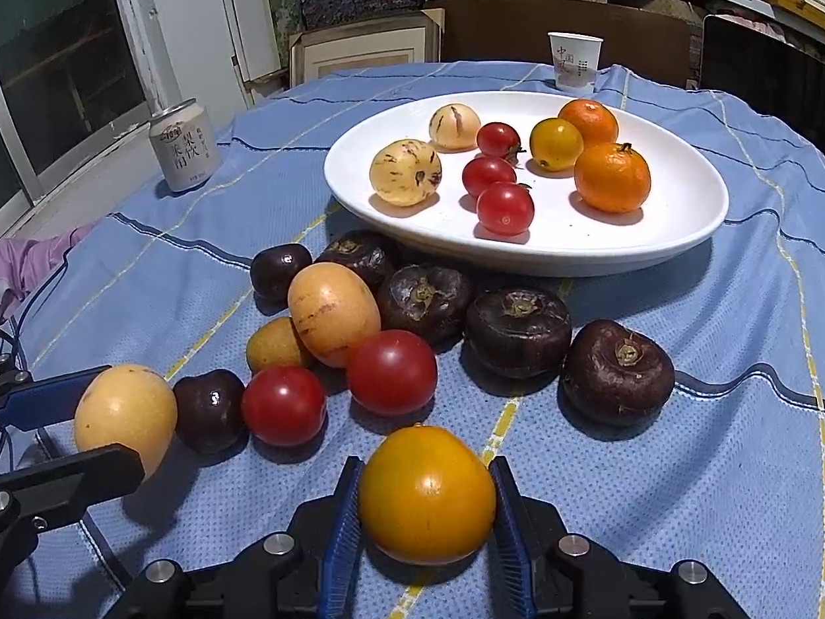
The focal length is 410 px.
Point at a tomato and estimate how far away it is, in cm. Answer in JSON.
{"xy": [391, 372], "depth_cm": 13.4}
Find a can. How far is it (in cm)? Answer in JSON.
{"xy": [181, 131], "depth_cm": 29.0}
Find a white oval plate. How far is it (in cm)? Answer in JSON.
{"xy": [581, 226], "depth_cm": 20.5}
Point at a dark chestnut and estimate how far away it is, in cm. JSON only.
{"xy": [618, 376], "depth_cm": 12.8}
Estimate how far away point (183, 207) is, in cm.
30.9
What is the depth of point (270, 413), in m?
0.130
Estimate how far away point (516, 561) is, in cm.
8.0
